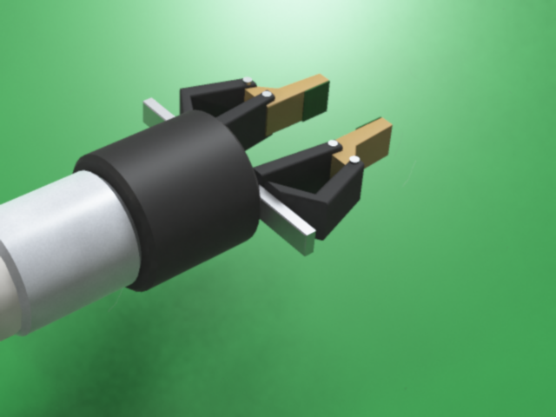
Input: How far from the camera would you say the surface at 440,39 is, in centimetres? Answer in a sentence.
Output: It's roughly 79 cm from the lens.
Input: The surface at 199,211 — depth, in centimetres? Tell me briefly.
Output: Roughly 57 cm.
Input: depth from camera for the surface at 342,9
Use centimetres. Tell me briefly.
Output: About 79 cm.
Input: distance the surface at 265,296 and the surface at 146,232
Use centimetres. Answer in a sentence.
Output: I'd say 16 cm.
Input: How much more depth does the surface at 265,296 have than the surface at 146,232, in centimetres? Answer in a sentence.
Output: Depth difference is 14 cm.
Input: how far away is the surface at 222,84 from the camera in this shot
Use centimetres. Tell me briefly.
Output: Around 65 cm.
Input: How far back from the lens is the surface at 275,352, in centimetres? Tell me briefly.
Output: Somewhere near 69 cm.
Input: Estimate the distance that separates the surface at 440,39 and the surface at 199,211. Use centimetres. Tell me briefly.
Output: About 28 cm apart.
